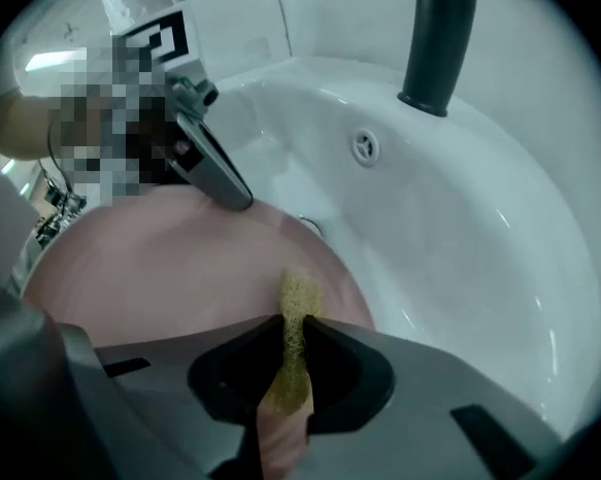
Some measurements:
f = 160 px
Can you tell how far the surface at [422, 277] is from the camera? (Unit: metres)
Roughly 0.108 meters.
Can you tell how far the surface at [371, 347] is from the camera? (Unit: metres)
Roughly 0.061 meters.
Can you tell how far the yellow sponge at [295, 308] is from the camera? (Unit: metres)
Roughly 0.109 meters.
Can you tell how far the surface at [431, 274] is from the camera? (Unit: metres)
Roughly 0.099 meters.
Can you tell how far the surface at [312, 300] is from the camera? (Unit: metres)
Roughly 0.115 meters.
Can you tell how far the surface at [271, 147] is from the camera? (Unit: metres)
Roughly 0.248 meters.
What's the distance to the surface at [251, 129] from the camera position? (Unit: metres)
Roughly 0.258 meters.
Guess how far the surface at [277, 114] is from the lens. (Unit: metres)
Roughly 0.208 meters.
